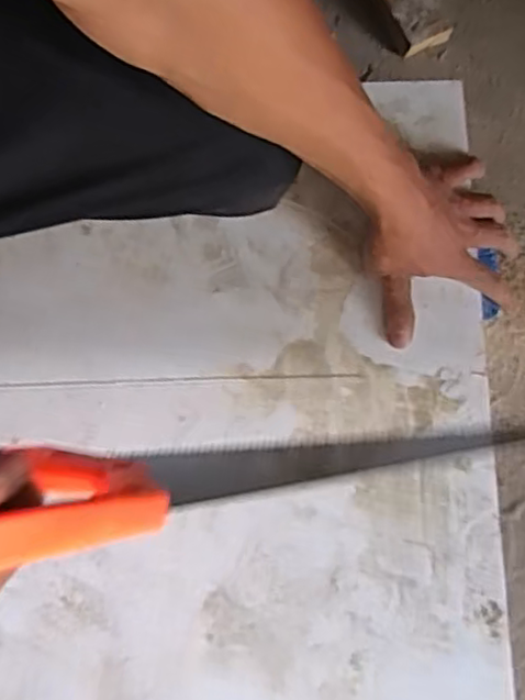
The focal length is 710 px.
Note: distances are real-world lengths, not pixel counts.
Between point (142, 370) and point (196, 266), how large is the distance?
8.5cm

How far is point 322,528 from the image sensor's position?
1.782ft

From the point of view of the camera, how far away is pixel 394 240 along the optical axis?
1.486 ft

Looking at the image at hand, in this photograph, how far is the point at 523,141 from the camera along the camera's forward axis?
0.603 metres

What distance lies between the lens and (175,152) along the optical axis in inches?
15.67

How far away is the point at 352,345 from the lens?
536 millimetres

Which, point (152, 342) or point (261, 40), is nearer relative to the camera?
point (261, 40)

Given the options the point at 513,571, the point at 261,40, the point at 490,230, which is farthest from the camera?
the point at 513,571

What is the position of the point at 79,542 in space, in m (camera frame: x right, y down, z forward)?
(-0.081, 0.079, 0.353)

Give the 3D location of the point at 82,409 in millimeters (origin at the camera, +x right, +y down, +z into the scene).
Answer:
(-129, 36, 546)

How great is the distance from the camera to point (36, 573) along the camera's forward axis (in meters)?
0.553

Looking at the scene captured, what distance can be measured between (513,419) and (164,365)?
300 millimetres

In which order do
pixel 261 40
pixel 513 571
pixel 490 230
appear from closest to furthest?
pixel 261 40, pixel 490 230, pixel 513 571

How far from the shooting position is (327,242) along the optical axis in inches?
20.81

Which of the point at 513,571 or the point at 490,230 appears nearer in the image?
the point at 490,230

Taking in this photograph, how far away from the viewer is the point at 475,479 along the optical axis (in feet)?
1.764

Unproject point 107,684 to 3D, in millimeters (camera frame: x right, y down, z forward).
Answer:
(-102, 211, 554)

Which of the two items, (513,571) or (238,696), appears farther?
(513,571)

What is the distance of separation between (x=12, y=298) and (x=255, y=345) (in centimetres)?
18.5

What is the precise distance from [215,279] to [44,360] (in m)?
0.138

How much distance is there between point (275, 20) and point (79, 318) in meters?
0.324

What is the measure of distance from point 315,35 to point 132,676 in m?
0.447

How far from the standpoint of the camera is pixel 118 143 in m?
0.389
